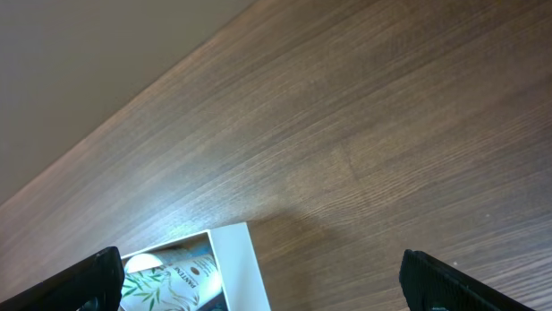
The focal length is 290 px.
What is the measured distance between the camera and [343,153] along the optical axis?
411 millimetres

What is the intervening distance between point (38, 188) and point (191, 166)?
42.2 centimetres

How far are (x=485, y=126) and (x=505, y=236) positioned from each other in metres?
0.129

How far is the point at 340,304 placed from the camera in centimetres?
38.7

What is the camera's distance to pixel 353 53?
423mm

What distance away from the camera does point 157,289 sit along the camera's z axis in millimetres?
277

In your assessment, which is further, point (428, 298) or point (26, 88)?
point (26, 88)

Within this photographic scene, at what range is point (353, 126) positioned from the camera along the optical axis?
410 mm

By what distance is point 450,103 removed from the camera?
1.219 ft

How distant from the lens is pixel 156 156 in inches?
20.79

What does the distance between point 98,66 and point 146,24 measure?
4.40 inches

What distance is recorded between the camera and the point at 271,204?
0.438 metres

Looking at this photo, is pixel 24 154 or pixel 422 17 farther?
pixel 24 154

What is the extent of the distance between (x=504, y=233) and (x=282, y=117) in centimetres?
31.3

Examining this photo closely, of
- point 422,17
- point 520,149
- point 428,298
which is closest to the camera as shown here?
point 428,298

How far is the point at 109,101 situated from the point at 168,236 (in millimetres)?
283

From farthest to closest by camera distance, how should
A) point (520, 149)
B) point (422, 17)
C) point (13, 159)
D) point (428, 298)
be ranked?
point (13, 159) > point (422, 17) > point (520, 149) > point (428, 298)

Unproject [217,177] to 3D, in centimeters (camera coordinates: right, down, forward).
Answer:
(-9.6, 3.5, 47.7)

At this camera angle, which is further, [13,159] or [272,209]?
[13,159]

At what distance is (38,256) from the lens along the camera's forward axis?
612 mm

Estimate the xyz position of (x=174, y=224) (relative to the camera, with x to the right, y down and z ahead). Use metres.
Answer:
(-0.175, 0.119, 0.496)

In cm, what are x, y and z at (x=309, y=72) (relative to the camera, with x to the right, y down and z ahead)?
(5.1, -12.6, 44.3)

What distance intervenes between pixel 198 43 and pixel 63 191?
42.9 cm
